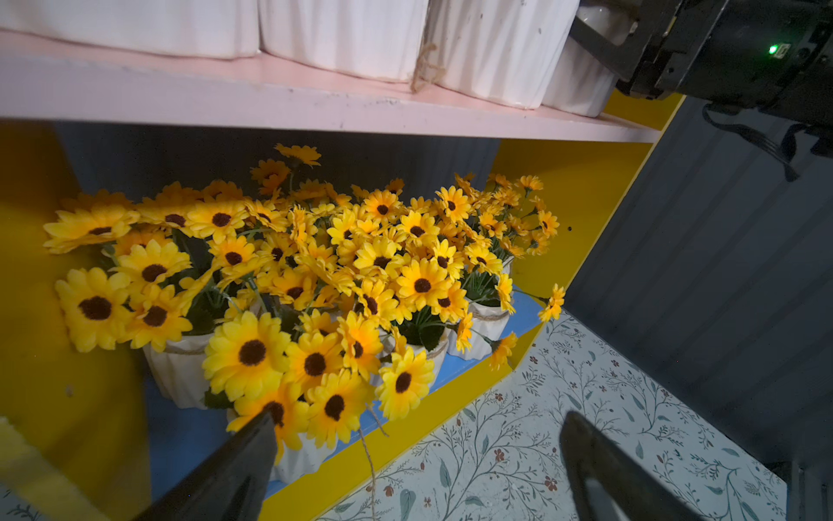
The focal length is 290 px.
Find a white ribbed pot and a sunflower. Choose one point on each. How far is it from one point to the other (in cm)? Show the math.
White ribbed pot: at (183, 28), depth ~ 8.5 cm
Sunflower: at (93, 295), depth ~ 14.4 cm
Gap in the image plane ~ 12.2 cm
Depth gap = 14.4 - 8.5 = 5.9 cm
Straight-line distance = sqrt(gap in the image plane**2 + depth gap**2) = sqrt(12.2**2 + 5.9**2) = 13.6 cm
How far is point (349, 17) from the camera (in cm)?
12.0
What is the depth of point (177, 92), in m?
0.075
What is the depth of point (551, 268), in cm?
45.4
